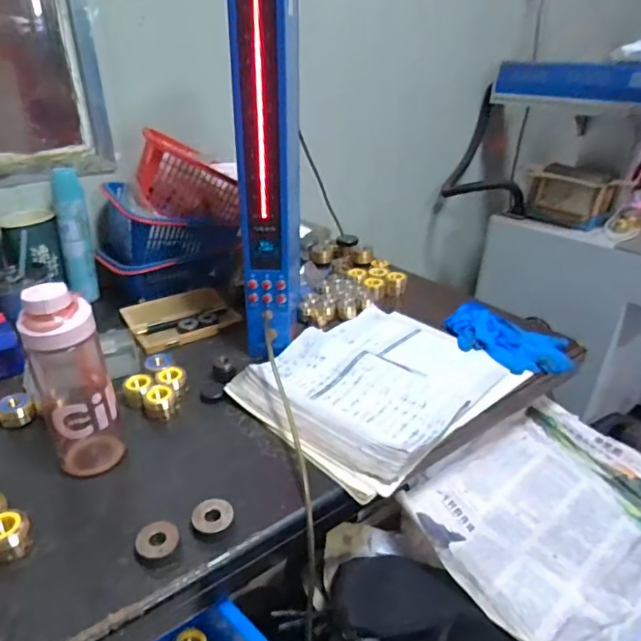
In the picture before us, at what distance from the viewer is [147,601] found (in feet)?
1.384

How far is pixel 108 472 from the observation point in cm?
54.9

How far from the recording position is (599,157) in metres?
1.318

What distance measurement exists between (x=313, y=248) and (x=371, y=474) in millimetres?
519

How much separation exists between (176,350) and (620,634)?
646 millimetres

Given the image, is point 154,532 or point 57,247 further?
point 57,247

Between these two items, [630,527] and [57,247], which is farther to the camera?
[57,247]

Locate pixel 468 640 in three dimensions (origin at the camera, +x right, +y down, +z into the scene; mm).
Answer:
(158, 343, 547)

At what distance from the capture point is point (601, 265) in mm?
1242

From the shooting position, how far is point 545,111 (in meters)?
1.382

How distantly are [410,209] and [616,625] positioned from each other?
1.079 meters

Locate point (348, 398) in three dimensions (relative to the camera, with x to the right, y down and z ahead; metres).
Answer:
(0.034, 0.101, 0.653)

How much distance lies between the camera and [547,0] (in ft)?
4.545

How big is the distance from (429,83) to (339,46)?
0.871 ft

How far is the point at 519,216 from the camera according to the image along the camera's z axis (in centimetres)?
137.2

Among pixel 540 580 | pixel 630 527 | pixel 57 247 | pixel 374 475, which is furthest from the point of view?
pixel 57 247

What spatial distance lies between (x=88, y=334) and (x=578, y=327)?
127.1cm

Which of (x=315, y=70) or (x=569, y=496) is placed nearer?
(x=569, y=496)

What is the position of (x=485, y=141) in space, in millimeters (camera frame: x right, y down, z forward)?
(452, -493, 1466)

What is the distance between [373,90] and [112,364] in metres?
0.937

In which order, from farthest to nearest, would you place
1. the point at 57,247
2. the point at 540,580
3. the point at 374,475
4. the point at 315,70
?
the point at 315,70 > the point at 57,247 > the point at 540,580 > the point at 374,475

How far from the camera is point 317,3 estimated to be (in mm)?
1120

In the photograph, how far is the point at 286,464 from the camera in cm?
56.5
